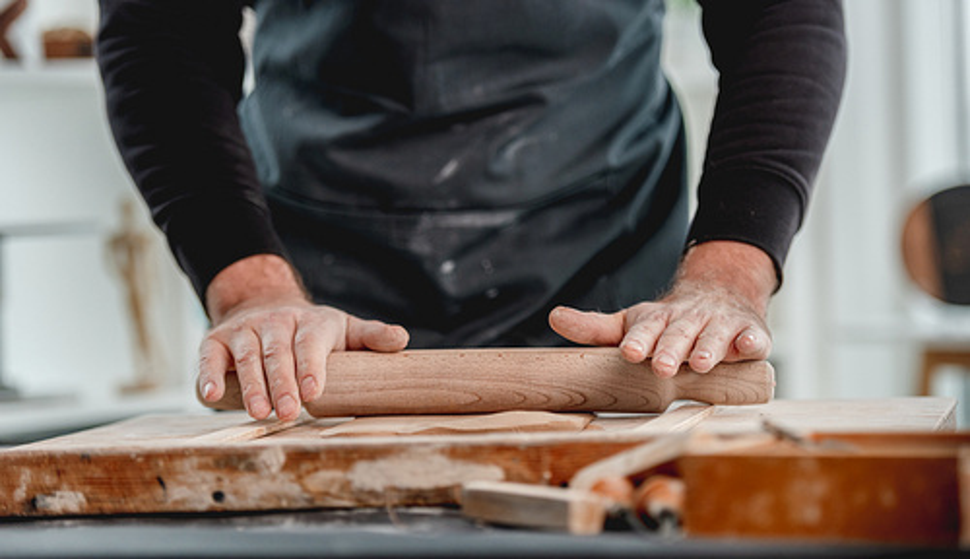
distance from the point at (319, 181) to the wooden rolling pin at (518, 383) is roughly thirty-six centimetres
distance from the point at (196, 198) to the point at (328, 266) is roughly thirteen centimetres
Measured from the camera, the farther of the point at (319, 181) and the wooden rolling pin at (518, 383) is the point at (319, 181).
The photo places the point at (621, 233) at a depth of one hundred fifty-three centimetres.
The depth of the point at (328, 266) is one hundred fifty-three centimetres.
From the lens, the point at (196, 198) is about one hundred forty-eight centimetres away.
